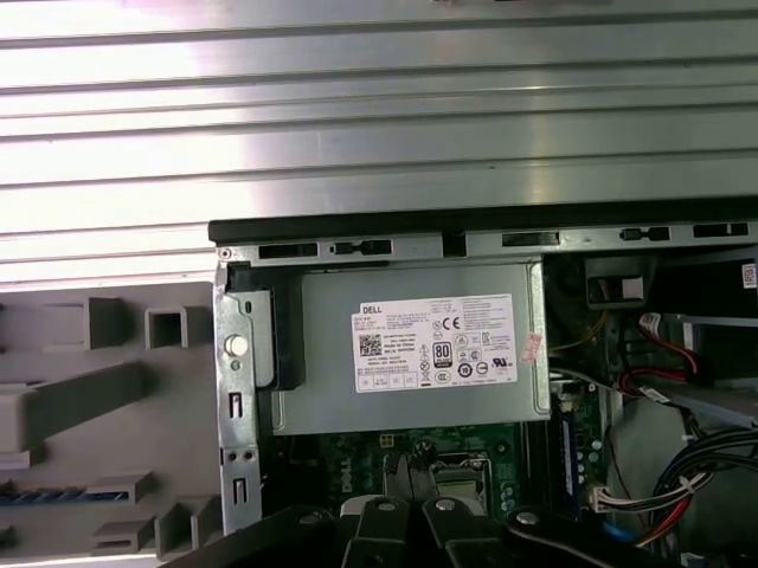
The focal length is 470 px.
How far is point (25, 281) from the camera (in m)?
0.377
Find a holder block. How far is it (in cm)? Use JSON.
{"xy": [108, 392], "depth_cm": 32.3}
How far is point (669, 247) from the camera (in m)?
0.220
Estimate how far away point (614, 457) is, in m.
0.363
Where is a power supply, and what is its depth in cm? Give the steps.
Pixel: (409, 348)
Opposite edges: (305, 350), (537, 338)
Size in the image = √((537 − 305)² + (350 − 338)²) = 232 px
Real size ≈ 11.1 cm
Distance = focal length × real size ÷ size in the image = 470 × 11.1 ÷ 232 = 22.5 cm
